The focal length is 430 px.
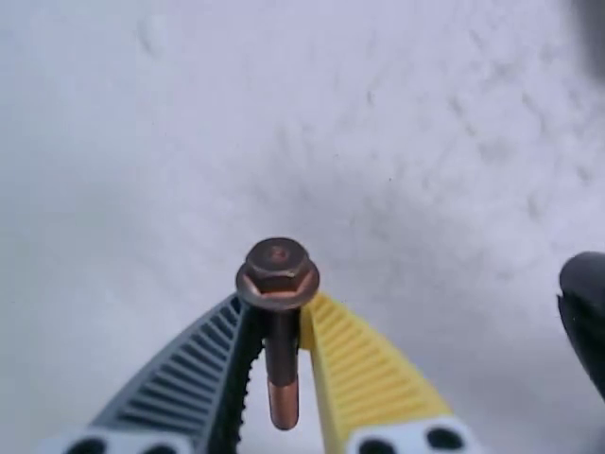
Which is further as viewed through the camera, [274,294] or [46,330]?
[46,330]

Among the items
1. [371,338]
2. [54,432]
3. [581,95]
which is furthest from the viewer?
[54,432]

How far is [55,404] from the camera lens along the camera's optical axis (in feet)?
0.93

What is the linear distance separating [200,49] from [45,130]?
4.11 inches

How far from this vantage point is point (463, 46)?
234 mm

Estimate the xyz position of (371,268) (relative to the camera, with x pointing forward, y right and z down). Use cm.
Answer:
(25.8, 4.2, 2.4)

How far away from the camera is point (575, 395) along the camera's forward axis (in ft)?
0.88

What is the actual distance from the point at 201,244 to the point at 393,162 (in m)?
0.12

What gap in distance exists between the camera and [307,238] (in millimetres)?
257

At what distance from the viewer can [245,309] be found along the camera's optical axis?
0.11m

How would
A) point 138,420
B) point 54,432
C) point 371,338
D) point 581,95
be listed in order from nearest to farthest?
point 138,420
point 371,338
point 581,95
point 54,432

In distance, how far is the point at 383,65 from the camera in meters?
0.24

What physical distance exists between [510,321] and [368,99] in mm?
158

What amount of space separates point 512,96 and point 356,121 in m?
0.09

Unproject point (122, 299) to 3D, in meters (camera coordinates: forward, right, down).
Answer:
(0.268, -0.113, 0.044)

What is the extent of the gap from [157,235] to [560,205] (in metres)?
0.24

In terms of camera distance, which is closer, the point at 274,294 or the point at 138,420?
the point at 138,420

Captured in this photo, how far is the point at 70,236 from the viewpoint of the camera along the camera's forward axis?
0.861 ft

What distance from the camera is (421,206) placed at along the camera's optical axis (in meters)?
0.25

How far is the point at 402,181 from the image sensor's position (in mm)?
248

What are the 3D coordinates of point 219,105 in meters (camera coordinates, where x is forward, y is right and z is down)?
(0.246, -0.048, -0.071)

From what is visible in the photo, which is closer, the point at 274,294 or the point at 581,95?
the point at 274,294

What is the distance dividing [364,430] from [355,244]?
0.18 metres
